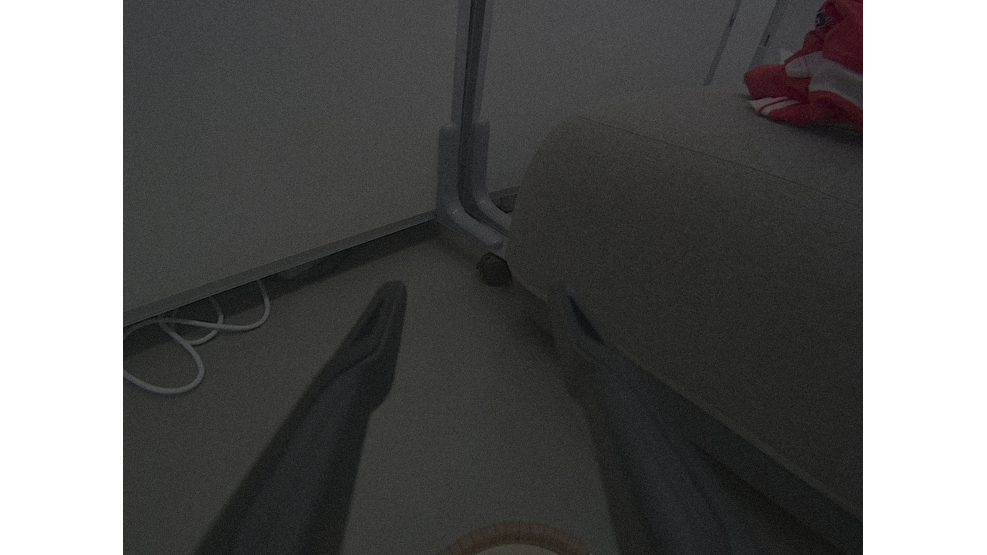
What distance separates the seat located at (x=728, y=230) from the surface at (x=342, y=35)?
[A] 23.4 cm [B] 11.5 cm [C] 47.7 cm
[C]
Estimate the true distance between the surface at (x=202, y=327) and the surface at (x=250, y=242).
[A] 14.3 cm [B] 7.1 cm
[A]
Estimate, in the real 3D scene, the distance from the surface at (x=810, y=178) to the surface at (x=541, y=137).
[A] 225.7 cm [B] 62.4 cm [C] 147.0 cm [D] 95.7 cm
[B]
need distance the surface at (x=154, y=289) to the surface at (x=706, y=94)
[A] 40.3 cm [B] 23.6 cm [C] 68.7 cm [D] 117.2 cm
[C]
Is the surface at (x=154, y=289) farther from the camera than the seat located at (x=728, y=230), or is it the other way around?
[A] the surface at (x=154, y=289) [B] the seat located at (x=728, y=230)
[A]
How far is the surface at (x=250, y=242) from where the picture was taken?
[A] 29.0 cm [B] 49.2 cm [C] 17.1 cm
[B]
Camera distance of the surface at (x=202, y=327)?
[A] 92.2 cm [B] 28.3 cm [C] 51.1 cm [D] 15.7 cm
[C]
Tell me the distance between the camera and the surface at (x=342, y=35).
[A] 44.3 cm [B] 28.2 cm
[A]
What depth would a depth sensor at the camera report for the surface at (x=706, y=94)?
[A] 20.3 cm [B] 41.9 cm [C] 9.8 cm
[B]
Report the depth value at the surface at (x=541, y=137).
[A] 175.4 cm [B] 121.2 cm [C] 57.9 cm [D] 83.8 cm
[D]
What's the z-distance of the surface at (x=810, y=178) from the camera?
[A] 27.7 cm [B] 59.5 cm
[A]
